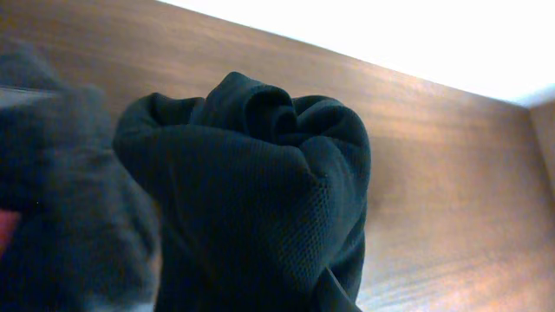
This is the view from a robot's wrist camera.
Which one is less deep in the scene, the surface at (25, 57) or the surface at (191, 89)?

the surface at (25, 57)

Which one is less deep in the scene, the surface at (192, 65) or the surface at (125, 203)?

the surface at (125, 203)

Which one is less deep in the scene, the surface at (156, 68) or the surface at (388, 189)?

the surface at (156, 68)

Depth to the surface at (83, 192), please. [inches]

7.5 in

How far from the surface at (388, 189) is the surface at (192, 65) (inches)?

14.2 in

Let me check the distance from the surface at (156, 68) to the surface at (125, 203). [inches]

6.8 in

